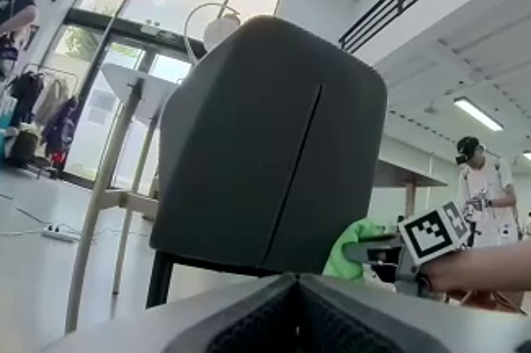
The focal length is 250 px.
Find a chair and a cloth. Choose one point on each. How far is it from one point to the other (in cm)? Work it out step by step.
Chair: at (268, 165), depth ≈ 39.0 cm
Cloth: at (340, 259), depth ≈ 41.8 cm
Gap across the image ≈ 21.1 cm
Depth gap = 41.8 - 39.0 = 2.8 cm
Distance = √(gap across the image² + depth gap²) = √(21.1² + 2.8²) = 21.3 cm
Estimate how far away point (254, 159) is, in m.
0.381
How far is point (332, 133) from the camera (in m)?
0.426
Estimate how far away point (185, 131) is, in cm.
35.1
